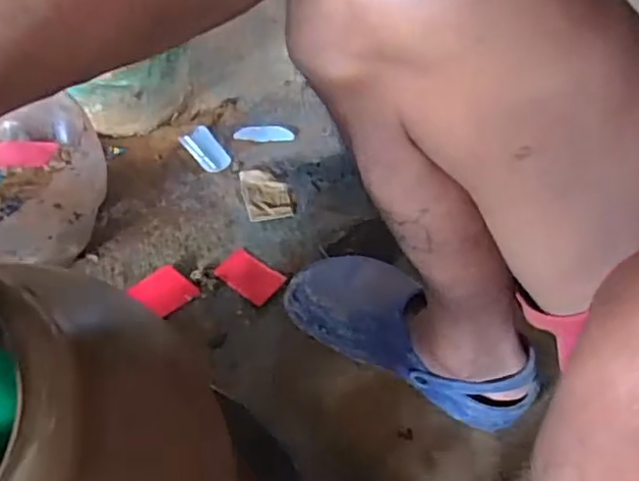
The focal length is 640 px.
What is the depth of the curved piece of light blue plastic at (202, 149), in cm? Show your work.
Edge pixels: (191, 131), (222, 170)
True span ~ 6.5 cm
Apparent span = sqrt((222 - 191)**2 + (170 - 131)**2) = 50 px
Depth = focal length * true span / apparent span = 640 * 6.5 / 50 = 83.2 cm
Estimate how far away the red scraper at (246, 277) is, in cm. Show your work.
Edge pixels: (224, 259), (275, 293)
True span ~ 6.9 cm
Apparent span = sqrt((275 - 224)**2 + (293 - 259)**2) = 61 px
Depth = focal length * true span / apparent span = 640 * 6.9 / 61 = 72.4 cm
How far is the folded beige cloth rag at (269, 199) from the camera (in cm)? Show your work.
Edge pixels: (242, 196), (291, 196)
True span ~ 6.1 cm
Apparent span = 291 - 242 = 49 px
Depth = focal length * true span / apparent span = 640 * 6.1 / 49 = 79.7 cm
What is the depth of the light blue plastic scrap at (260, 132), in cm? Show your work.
Edge pixels: (232, 136), (294, 133)
True span ~ 8.3 cm
Apparent span = sqrt((294 - 232)**2 + (136 - 133)**2) = 62 px
Depth = focal length * true span / apparent span = 640 * 8.3 / 62 = 85.7 cm
